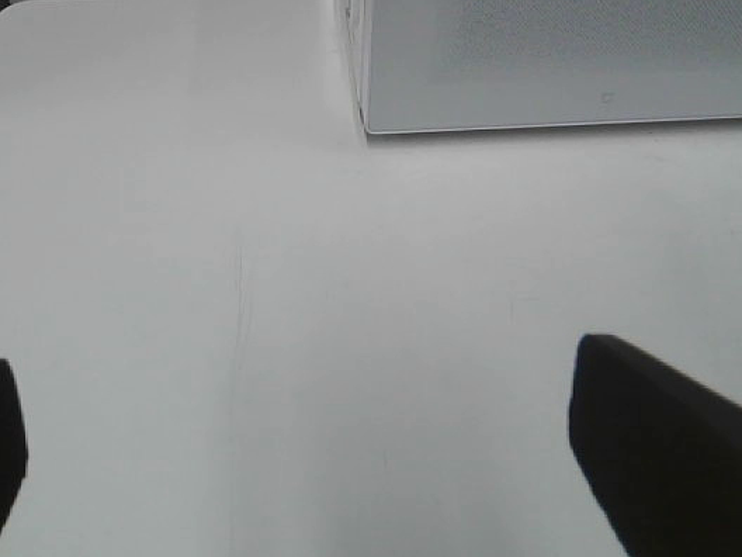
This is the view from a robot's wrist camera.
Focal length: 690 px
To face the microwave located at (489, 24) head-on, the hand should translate 5 in right and 1 in up.
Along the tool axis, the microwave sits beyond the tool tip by 15 in.
